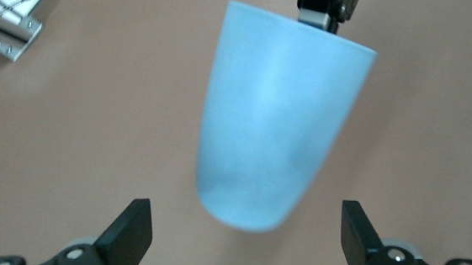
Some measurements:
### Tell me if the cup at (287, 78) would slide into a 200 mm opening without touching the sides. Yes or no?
Yes.

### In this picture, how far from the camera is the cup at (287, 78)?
Around 19.3 cm.

